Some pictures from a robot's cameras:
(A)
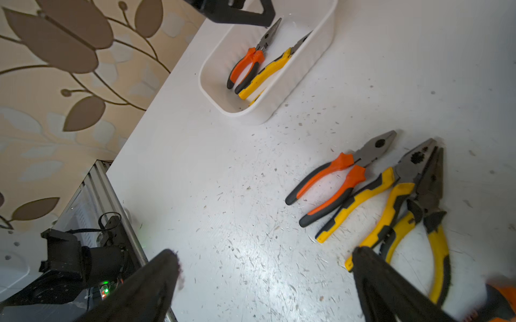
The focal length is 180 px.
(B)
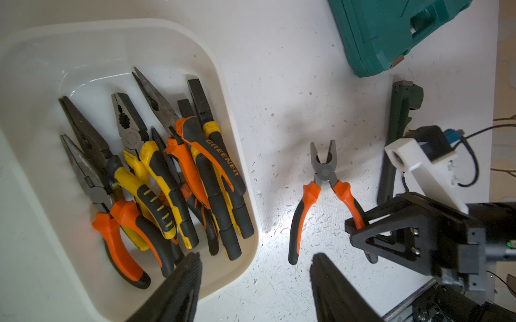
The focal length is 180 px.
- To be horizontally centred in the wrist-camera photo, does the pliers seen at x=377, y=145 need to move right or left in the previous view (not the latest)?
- Left
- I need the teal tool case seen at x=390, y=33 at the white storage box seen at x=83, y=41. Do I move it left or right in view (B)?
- Left
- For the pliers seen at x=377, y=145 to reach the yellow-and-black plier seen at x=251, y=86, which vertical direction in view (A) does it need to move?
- Up
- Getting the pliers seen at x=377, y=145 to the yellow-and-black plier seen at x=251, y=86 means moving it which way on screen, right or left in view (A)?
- Left
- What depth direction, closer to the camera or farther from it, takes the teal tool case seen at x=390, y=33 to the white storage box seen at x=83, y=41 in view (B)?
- Closer
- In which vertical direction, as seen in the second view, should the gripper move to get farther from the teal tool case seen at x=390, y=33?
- Down
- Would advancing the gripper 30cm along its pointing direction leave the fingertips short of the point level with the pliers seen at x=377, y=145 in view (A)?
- No
